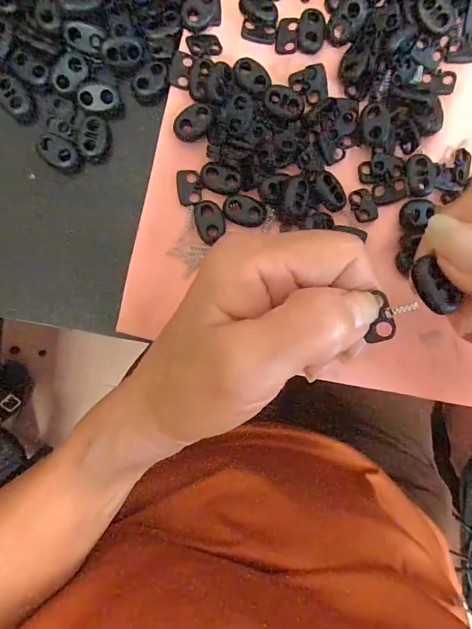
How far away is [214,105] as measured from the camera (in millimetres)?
190

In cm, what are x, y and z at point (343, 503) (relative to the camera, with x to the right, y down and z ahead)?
(8.3, 14.5, 29.6)

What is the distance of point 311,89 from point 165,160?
84 mm

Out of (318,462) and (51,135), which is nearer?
(51,135)

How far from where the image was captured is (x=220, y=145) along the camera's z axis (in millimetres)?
192

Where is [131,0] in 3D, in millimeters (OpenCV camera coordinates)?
(-51, -155, 190)

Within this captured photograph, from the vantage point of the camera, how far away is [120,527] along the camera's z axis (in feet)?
0.796

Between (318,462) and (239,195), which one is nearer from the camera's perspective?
(239,195)

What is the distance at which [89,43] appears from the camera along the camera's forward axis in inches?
7.45

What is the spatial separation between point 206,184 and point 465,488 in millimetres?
534

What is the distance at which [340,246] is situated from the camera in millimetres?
130

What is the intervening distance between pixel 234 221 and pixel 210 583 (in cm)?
21.1

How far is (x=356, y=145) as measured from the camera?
20.3cm

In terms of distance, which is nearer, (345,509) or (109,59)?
(109,59)

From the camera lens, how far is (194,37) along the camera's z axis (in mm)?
197

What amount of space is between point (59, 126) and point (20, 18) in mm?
53

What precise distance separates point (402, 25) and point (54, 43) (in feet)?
0.567

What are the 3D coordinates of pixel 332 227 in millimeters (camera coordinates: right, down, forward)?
(50, -46, 200)

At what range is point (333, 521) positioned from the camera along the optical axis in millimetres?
285

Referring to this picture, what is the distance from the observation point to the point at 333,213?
19.9 centimetres

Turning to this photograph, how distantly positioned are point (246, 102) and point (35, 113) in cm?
10.5
